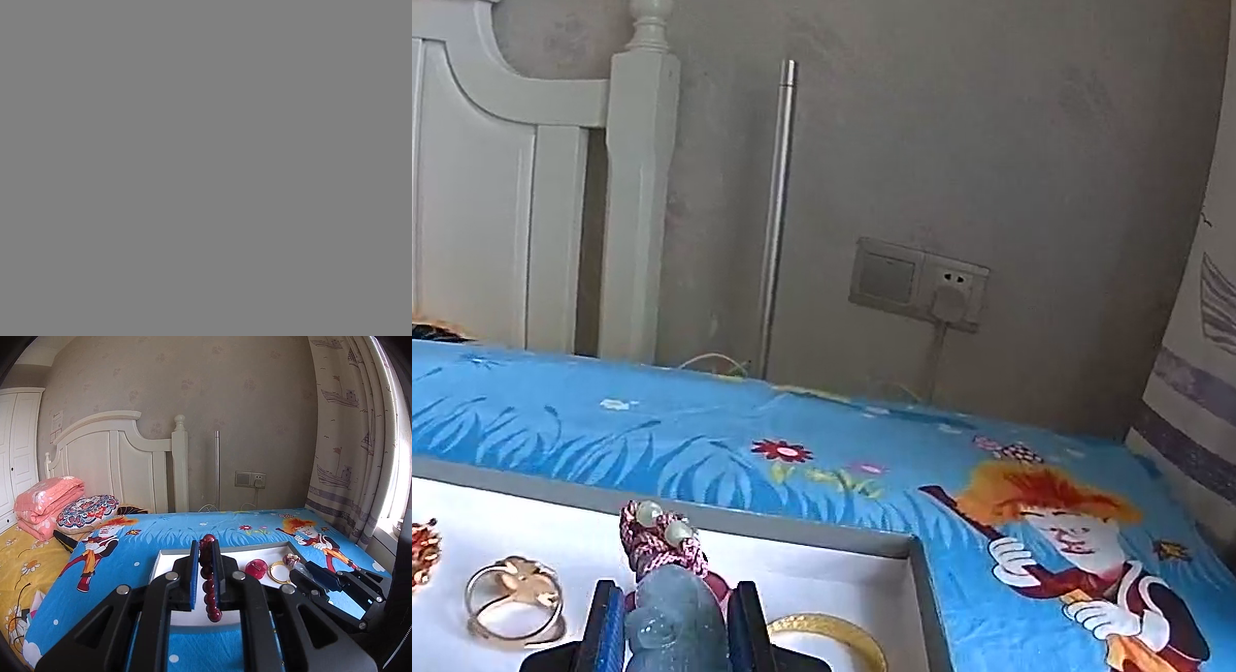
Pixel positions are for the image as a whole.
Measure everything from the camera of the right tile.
### how far away is the surface at (933, 423) from the camera in this shot
52.2 cm.

### Give the depth of the surface at (569, 356) relative to the camera.
50.7 cm.

### What's the distance from my viewpoint to the surface at (614, 235)?
80.7 cm.

### Estimate the camera's range to the surface at (1049, 65).
74.0 cm.

### How far off is the surface at (445, 25) from whoever took this picture?
79.1 cm.

### What is the distance between the camera and the surface at (699, 46)?
80.2 cm.

### What's the camera depth reading for the surface at (948, 308)?
82.9 cm.

